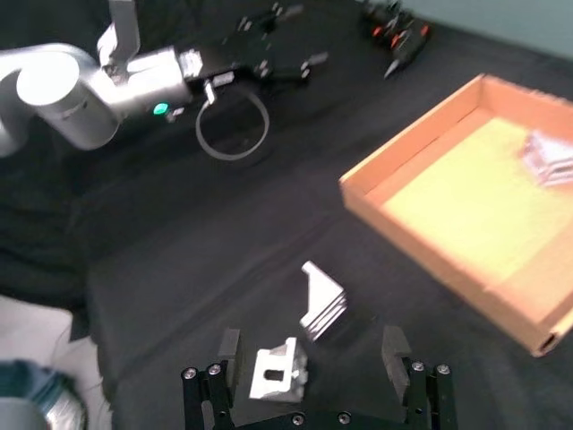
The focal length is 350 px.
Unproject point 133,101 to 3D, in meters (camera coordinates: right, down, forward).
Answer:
(-0.154, -0.116, 0.356)

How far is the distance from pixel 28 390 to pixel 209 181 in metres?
1.17

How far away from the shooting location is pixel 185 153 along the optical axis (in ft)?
1.56

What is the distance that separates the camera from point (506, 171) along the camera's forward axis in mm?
338

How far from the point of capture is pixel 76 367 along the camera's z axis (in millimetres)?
1220

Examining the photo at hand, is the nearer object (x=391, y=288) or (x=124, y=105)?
(x=391, y=288)

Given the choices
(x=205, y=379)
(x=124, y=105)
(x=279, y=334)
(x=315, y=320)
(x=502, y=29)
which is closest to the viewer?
(x=205, y=379)

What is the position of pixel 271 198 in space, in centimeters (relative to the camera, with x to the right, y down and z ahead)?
(-1.5, -1.9, 39.0)

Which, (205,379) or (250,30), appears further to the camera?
(250,30)

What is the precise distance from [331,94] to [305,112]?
4.7cm

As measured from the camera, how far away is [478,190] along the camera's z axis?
13.07 inches

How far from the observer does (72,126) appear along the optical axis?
1.138ft

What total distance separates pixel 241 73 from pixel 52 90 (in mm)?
178

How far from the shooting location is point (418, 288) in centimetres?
28.8

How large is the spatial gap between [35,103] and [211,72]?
0.537ft

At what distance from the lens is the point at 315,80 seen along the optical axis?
1.689 ft

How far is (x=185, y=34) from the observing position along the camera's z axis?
0.81 meters

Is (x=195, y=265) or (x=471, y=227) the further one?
(x=195, y=265)

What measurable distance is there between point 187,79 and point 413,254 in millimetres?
279

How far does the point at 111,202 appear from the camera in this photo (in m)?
0.45

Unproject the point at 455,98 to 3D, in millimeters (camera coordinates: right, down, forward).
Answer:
(178, -122, 367)

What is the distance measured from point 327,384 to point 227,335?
0.470ft

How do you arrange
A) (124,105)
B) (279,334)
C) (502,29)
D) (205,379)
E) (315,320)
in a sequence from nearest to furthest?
(205,379), (315,320), (279,334), (124,105), (502,29)
